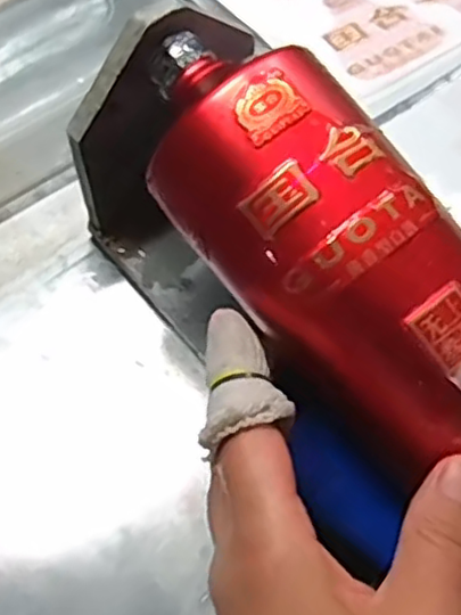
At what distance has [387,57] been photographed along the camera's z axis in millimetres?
445

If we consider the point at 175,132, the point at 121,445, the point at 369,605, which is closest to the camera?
the point at 369,605

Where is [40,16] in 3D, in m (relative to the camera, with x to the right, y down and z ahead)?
(-0.106, -0.162, 0.397)

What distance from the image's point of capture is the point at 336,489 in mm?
280

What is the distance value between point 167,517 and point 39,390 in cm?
8.7

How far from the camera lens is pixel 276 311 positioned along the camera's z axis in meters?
0.27

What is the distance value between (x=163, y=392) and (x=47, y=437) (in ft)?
0.19

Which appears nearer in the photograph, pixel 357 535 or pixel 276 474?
pixel 276 474

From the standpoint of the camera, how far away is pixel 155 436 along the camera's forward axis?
34.5 cm

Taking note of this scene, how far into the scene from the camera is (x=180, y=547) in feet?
1.06

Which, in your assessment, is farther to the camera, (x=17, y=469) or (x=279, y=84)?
(x=17, y=469)

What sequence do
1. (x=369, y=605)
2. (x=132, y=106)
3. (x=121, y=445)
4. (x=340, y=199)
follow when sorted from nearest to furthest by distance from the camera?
(x=369, y=605)
(x=340, y=199)
(x=132, y=106)
(x=121, y=445)

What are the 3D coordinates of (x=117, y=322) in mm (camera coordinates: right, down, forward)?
(-58, 8, 371)

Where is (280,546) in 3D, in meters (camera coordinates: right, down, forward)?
(0.015, 0.071, 0.221)

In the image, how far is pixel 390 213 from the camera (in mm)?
249

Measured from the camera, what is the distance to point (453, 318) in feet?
0.80

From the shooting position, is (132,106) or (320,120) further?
(132,106)

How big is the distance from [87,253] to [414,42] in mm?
240

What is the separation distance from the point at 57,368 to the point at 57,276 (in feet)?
0.17

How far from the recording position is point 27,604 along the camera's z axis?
1.014 feet

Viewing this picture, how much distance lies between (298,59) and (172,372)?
160mm

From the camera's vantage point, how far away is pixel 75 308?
37.2 centimetres

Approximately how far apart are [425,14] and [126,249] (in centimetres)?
24.8
